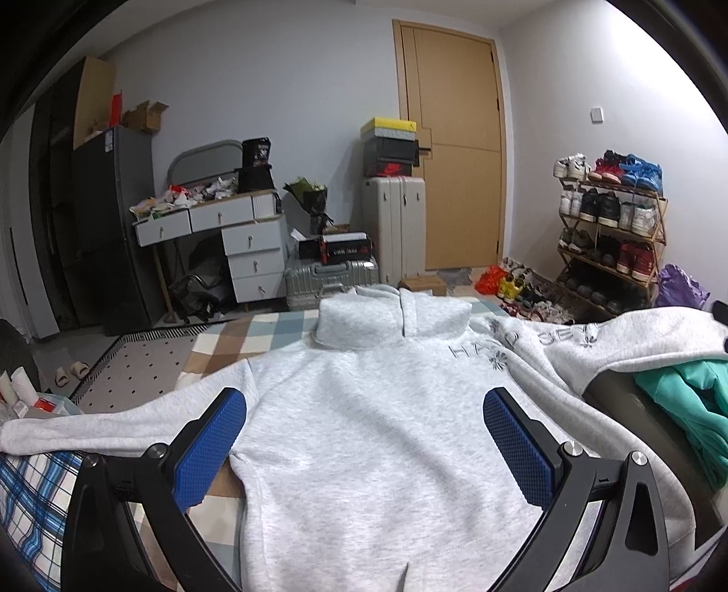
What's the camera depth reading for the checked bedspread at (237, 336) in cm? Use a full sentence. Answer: Looking through the camera, the checked bedspread at (237, 336) is about 53.7 centimeters away.
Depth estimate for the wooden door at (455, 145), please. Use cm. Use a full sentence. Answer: The camera sees the wooden door at (455, 145) at a depth of 175.7 centimeters.
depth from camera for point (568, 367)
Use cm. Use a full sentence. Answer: Looking through the camera, point (568, 367) is about 34.8 centimeters away.
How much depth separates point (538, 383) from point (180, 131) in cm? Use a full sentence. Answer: Seen from the camera, point (180, 131) lies further off than point (538, 383) by about 96.7 centimeters.
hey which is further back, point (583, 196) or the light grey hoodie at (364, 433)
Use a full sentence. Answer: Of point (583, 196) and the light grey hoodie at (364, 433), the one sitting further away is point (583, 196).
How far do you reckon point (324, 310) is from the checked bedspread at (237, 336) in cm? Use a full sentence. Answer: The straight-line distance between point (324, 310) and the checked bedspread at (237, 336) is 21.6 centimeters.
